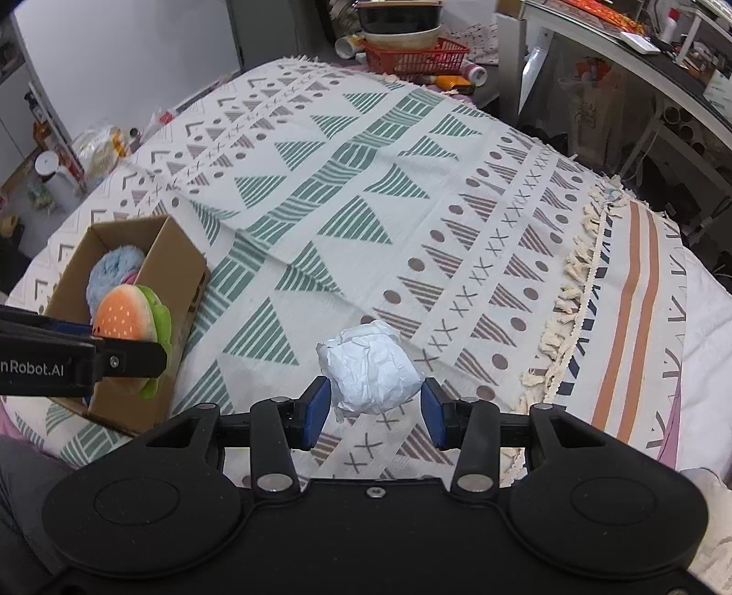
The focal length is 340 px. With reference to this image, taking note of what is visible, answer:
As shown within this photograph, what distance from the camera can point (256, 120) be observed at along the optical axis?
1.646 feet

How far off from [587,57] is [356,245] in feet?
2.59

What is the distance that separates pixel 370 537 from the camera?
0.146 feet

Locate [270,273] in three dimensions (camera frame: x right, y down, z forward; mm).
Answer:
(-113, -30, 355)

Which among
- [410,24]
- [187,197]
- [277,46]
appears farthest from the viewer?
[277,46]

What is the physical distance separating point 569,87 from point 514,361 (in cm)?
74.0

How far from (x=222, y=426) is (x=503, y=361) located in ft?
0.94

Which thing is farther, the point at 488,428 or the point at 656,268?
the point at 656,268

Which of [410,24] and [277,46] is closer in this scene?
[410,24]

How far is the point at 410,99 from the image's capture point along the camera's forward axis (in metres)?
0.52

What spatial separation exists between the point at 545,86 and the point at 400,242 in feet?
2.53

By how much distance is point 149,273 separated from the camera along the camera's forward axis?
0.837 ft

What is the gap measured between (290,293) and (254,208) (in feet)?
0.47

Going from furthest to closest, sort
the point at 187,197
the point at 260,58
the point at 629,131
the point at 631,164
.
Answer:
1. the point at 260,58
2. the point at 631,164
3. the point at 629,131
4. the point at 187,197

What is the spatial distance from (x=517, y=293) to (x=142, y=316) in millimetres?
345

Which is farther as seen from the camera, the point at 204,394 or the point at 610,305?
the point at 610,305

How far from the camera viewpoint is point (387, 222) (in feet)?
1.25

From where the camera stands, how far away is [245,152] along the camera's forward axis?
470 millimetres

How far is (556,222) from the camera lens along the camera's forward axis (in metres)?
0.40

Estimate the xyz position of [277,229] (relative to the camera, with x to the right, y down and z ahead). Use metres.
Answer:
(-0.113, -0.084, 0.377)

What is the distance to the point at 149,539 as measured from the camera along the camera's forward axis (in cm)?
3.5

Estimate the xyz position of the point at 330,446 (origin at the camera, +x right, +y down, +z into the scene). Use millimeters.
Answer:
(-40, 127, 281)

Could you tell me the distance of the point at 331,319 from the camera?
329 mm
